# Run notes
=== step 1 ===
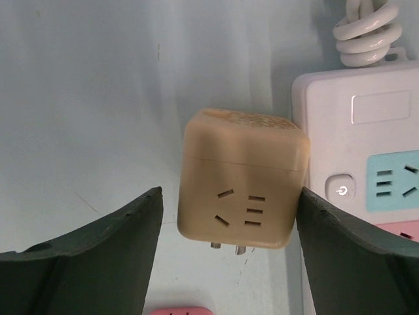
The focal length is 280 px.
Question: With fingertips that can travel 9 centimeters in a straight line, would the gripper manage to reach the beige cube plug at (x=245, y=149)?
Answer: yes

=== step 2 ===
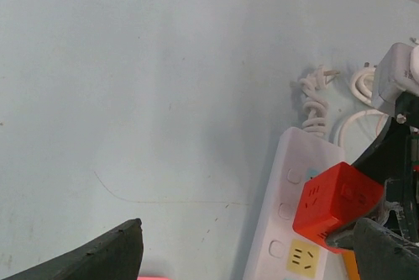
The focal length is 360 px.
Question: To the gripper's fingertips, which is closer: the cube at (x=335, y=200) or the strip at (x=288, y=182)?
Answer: the cube

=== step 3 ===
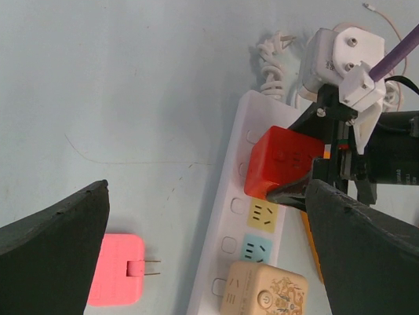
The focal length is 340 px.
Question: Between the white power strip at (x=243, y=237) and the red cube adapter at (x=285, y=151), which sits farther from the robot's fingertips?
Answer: the white power strip

